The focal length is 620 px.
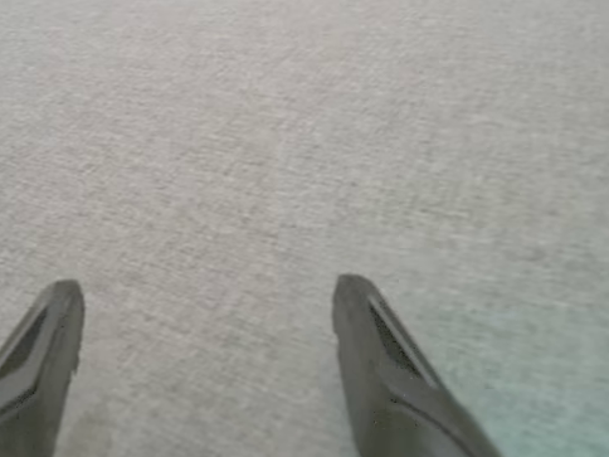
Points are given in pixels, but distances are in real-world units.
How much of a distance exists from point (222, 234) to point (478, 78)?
8.8cm

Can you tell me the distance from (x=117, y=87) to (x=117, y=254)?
3.24 inches

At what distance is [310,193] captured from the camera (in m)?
0.142

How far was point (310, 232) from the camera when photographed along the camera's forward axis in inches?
5.20

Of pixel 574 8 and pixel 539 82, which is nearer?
pixel 539 82

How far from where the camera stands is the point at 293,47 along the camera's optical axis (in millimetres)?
206

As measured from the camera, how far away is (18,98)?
19.3cm

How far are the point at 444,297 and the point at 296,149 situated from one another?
58 mm

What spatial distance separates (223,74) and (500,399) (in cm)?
13.0

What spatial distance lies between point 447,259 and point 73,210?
8.5 centimetres

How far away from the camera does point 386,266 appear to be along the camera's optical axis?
123 millimetres

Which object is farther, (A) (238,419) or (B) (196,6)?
(B) (196,6)

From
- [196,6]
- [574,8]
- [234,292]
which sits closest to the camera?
[234,292]

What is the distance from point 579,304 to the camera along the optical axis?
113mm

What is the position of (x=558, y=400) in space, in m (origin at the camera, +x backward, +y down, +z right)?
(-0.100, 0.026, 0.038)

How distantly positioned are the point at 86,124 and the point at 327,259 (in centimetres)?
9.3

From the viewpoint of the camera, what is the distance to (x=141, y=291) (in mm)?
122

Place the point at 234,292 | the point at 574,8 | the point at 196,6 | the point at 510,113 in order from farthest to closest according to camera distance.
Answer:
the point at 196,6
the point at 574,8
the point at 510,113
the point at 234,292

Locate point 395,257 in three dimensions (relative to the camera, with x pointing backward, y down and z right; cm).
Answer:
(-12.5, 0.6, 1.7)

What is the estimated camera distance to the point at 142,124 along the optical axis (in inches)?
6.80

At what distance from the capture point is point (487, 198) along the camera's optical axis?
0.449 ft

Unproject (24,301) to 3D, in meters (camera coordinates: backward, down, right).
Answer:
(-0.122, 0.015, -0.058)

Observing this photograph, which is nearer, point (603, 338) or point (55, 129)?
point (603, 338)
